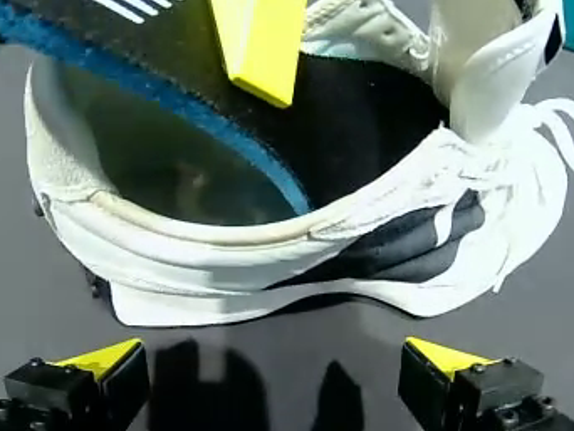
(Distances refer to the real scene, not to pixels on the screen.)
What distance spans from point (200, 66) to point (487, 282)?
0.171 metres

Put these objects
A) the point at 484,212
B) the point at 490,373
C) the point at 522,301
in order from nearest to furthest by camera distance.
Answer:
the point at 490,373 < the point at 484,212 < the point at 522,301

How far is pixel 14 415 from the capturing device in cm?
5.1

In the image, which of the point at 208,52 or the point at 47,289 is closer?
the point at 208,52

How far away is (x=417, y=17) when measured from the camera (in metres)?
0.311

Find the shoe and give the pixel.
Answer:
[284,227]

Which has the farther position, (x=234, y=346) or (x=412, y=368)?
(x=234, y=346)

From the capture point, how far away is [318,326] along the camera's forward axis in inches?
6.93

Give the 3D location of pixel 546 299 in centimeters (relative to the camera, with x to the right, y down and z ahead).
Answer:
(18.3, 5.8, 19.7)

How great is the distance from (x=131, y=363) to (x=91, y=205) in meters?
0.049

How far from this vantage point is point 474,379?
6.6 centimetres

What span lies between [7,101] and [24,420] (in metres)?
0.272

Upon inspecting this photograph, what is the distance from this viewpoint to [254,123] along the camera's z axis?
0.248ft

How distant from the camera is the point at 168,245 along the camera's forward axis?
98mm

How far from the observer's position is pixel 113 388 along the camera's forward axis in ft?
0.263

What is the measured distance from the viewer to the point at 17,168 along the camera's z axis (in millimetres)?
190

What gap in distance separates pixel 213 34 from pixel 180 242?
0.057m

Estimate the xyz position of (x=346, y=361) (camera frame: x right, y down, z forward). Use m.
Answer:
(0.031, 0.075, 0.170)
